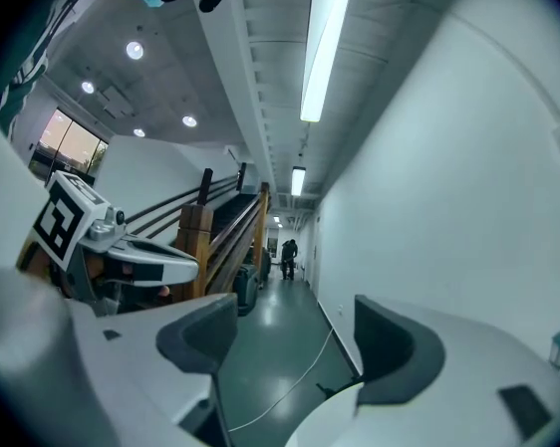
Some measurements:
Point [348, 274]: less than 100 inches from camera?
yes
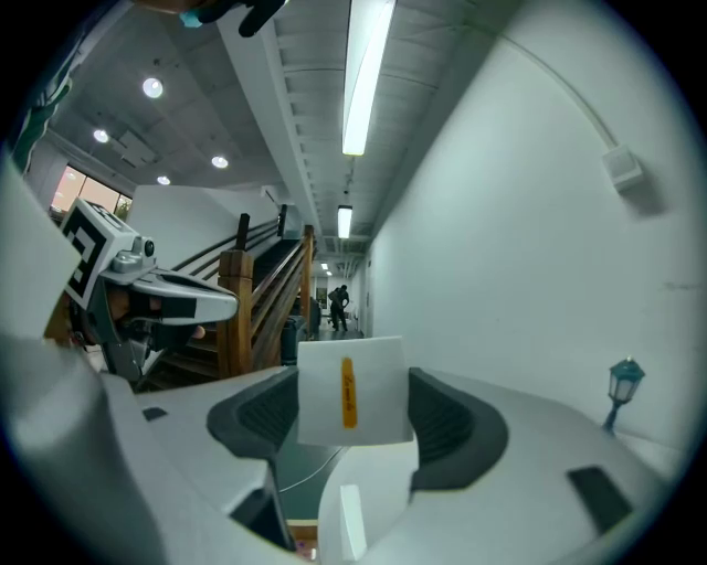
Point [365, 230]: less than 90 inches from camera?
no
